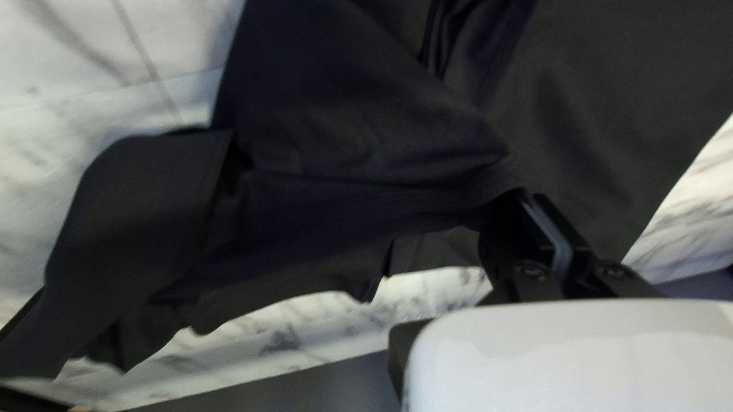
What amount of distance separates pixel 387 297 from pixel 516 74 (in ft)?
0.899

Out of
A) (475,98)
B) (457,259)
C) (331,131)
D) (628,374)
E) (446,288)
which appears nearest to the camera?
(628,374)

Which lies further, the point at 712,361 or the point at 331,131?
the point at 331,131

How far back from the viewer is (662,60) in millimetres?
211

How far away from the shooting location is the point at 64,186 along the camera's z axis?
21.1 cm

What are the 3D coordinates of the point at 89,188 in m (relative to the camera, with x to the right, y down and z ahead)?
(-0.124, -0.009, 0.188)

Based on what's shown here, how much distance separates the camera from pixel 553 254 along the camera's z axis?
4.60 inches

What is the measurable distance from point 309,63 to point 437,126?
5.8 cm

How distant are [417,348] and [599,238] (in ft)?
1.062

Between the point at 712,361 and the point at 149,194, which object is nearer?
the point at 712,361

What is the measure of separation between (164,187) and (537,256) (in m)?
0.163

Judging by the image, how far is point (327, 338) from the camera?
0.476 m

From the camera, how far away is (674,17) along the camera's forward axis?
0.634ft

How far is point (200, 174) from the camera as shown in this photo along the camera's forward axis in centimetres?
19.0

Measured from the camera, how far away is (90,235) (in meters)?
0.192

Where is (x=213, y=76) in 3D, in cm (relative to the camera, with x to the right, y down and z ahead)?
(-6.3, -5.9, 18.0)

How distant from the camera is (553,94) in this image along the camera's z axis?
0.702ft

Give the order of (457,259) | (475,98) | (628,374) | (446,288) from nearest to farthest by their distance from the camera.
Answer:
(628,374) → (475,98) → (457,259) → (446,288)

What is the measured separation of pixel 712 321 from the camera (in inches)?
2.92

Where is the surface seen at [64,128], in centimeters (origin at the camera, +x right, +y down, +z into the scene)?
(-13.3, -3.7, 18.4)

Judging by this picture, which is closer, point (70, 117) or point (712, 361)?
point (712, 361)

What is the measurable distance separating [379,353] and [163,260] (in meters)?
0.426

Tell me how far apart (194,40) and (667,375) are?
18.2 centimetres
